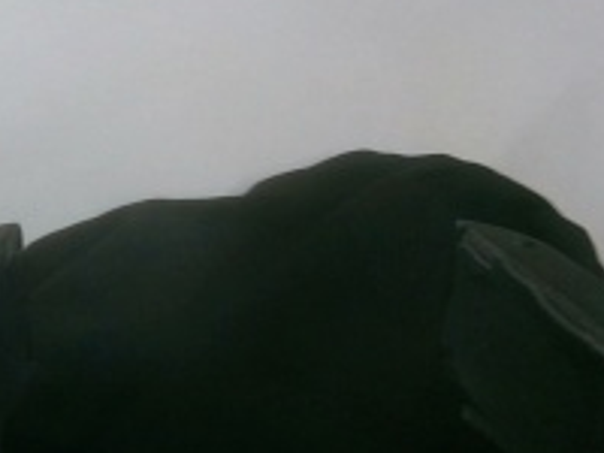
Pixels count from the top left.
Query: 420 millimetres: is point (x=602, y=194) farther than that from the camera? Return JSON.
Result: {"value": false}
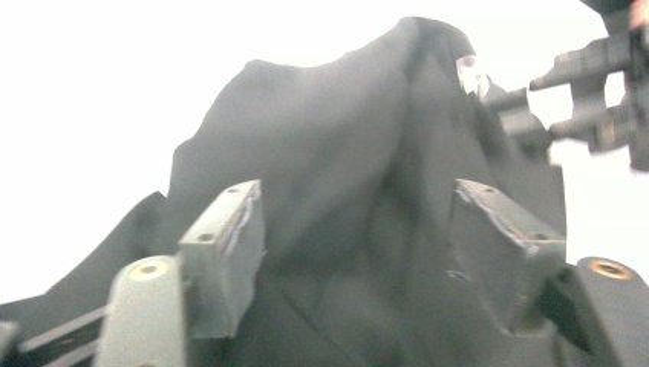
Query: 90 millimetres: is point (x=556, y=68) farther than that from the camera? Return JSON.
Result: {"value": true}
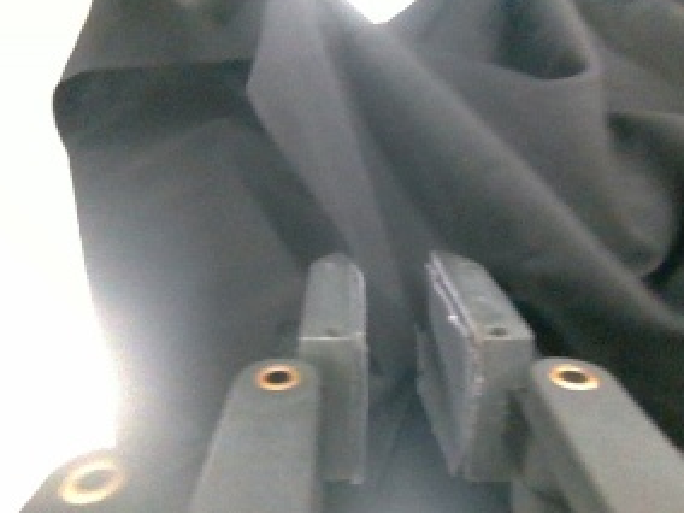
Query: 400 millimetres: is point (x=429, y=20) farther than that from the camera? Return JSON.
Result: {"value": false}
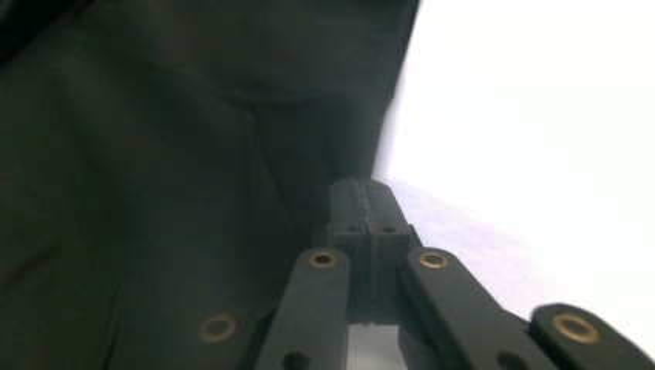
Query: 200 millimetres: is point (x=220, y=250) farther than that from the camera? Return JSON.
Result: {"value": false}
